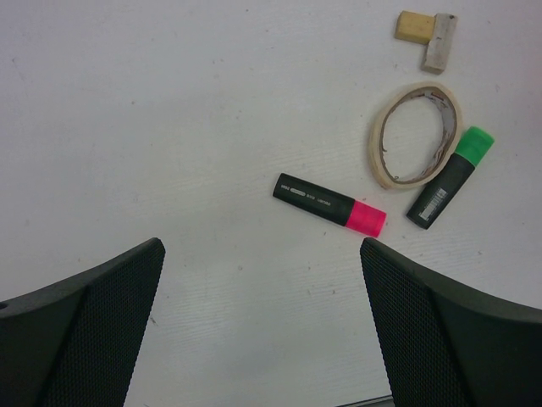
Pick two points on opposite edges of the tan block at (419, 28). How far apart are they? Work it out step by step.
True span ≈ 3.5 cm
Edge pixels: (397, 24), (433, 31)
Span in pixels = √((433 - 397)² + (31 - 24)²) = 37 px
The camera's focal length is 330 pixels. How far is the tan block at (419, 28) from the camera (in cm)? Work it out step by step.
Distance from the camera = focal length · true span / span in pixels = 330 · 3.5 / 37 = 31.2 cm
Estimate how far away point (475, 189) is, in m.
0.316
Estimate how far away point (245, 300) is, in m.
0.313
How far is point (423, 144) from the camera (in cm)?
31.7
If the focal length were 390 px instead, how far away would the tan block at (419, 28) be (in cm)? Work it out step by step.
Distance from the camera = focal length · true span / span in pixels = 390 · 3.5 / 37 = 36.9 cm
